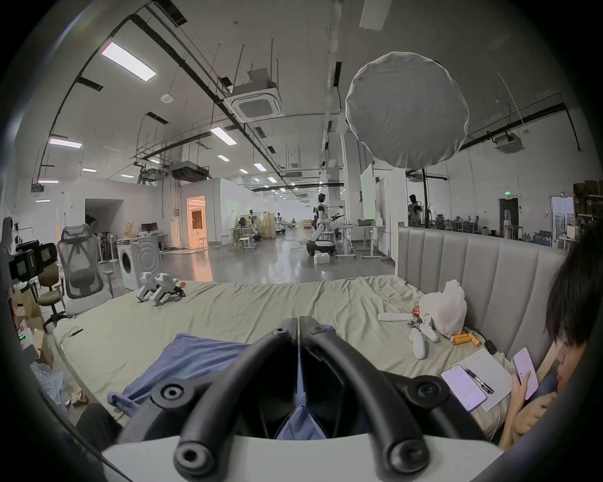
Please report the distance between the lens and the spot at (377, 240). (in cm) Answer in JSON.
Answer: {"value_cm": 439.6}
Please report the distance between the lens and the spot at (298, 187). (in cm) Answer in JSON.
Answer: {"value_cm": 738.1}
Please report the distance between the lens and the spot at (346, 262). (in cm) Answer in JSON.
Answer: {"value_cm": 361.4}
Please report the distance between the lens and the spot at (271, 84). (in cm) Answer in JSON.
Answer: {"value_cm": 240.1}
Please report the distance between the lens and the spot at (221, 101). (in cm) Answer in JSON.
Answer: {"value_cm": 274.4}
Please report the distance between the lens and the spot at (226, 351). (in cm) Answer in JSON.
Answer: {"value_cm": 50.1}
